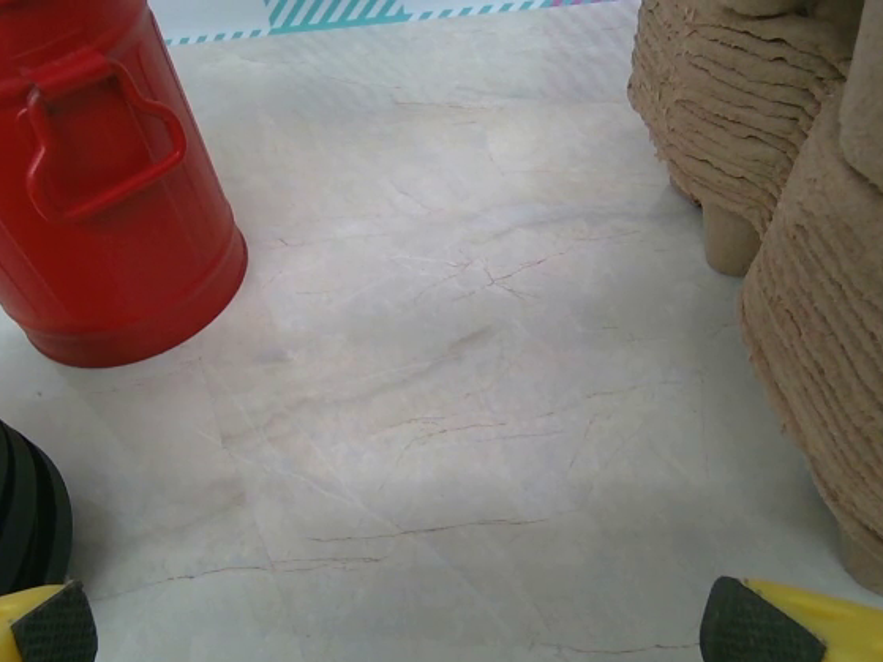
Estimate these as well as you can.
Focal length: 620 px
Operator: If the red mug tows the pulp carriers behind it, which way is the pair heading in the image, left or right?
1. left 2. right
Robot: 1
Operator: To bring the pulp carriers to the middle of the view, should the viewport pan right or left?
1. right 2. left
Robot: 1
